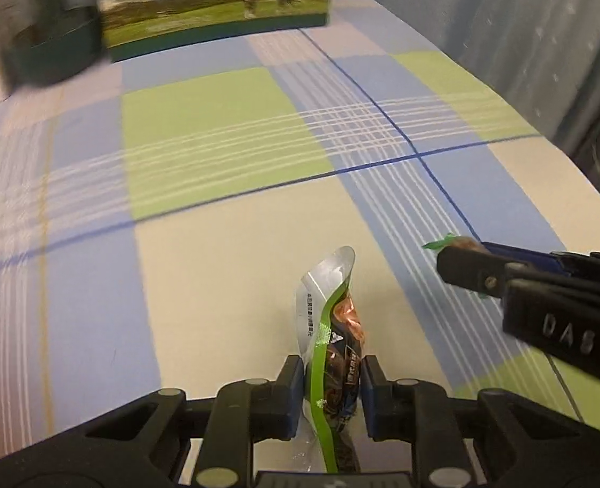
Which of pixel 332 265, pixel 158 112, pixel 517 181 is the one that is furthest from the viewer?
pixel 158 112

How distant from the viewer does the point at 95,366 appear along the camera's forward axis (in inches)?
7.61

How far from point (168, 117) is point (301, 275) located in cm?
19.7

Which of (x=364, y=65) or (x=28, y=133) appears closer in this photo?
(x=28, y=133)

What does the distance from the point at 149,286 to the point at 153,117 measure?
6.91 inches

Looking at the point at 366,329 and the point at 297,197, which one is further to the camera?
the point at 297,197

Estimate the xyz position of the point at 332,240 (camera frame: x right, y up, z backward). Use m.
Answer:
(0.020, 0.002, -0.253)

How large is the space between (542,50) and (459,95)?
0.739 metres

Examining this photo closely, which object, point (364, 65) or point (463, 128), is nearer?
point (463, 128)

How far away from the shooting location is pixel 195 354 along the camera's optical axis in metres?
0.203

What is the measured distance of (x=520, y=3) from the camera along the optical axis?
750 millimetres

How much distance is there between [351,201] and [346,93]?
0.143 meters

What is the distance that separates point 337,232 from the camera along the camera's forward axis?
0.258 m

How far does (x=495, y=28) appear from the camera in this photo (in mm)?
821

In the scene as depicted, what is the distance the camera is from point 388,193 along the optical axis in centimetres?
28.2

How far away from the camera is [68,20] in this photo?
335 millimetres

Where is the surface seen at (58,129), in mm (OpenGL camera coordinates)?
(-230, 110, -317)

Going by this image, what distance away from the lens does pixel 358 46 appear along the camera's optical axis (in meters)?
0.432

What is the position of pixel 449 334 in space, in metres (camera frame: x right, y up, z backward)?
(0.086, -0.052, -0.216)

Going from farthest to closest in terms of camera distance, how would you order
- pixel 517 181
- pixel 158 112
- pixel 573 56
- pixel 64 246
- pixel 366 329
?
pixel 573 56, pixel 158 112, pixel 517 181, pixel 64 246, pixel 366 329

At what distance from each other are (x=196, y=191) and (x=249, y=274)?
79 mm

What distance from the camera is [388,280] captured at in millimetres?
237

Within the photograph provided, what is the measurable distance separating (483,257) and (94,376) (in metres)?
0.207
